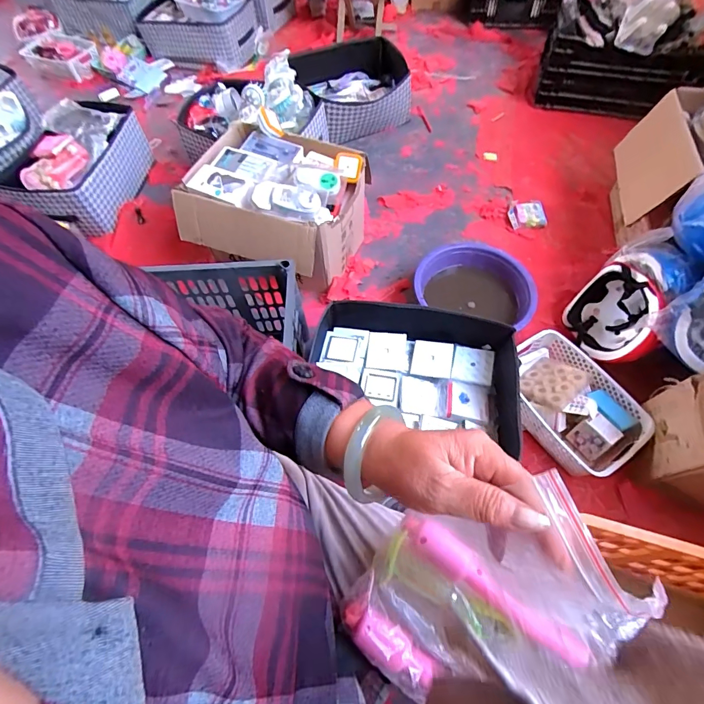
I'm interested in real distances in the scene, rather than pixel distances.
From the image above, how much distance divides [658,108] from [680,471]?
0.942 meters

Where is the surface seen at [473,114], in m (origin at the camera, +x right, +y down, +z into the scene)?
(0.470, -0.922, 1.514)

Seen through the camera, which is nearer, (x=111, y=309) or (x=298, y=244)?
(x=111, y=309)

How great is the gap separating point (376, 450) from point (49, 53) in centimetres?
278.3

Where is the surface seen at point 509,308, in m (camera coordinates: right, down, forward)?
(0.394, -0.108, 0.976)

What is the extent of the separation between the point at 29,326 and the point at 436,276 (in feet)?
3.205

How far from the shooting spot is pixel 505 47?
5.940 ft

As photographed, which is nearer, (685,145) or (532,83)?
(685,145)

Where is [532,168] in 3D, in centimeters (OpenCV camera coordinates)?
(59.6, -60.7, 129.2)

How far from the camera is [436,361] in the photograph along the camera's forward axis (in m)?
0.871

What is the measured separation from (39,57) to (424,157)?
6.890 ft

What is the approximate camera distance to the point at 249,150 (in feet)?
3.305

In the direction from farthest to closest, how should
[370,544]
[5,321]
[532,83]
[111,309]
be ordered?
[532,83] → [370,544] → [111,309] → [5,321]

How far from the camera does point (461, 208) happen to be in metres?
1.255

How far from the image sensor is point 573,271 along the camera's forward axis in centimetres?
112.0

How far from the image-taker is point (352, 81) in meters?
1.551

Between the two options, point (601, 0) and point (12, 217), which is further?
point (601, 0)

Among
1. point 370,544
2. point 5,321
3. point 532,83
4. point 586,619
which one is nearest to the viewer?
point 5,321

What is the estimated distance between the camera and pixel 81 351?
0.631ft

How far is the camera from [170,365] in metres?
0.229

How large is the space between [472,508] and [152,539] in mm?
175

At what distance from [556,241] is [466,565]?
110.8 centimetres

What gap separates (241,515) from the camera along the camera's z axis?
24.6cm
